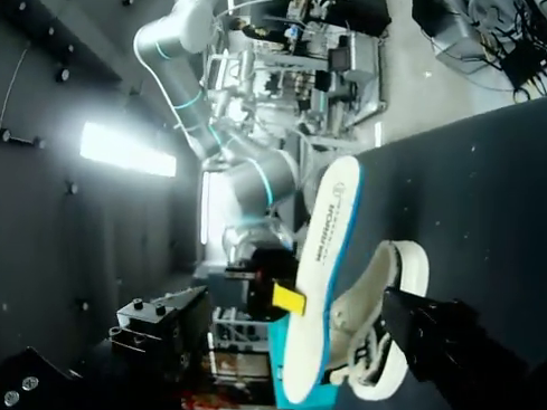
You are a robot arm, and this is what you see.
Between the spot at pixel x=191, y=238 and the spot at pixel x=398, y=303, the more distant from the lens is the spot at pixel x=191, y=238.
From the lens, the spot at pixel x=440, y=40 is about 0.6 m away.
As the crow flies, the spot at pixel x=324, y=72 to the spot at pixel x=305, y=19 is 0.7 m.
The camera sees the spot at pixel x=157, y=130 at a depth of 3.6 m.
